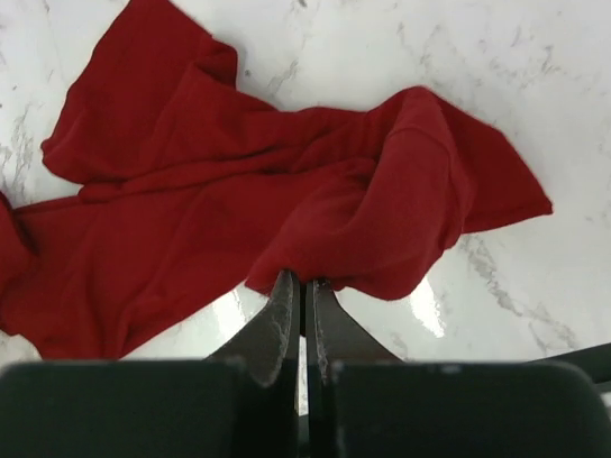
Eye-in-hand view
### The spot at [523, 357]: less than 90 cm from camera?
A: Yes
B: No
A: Yes

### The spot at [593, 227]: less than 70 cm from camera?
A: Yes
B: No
A: Yes

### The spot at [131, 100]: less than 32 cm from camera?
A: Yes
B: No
B: No

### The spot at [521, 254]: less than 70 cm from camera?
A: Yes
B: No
A: Yes

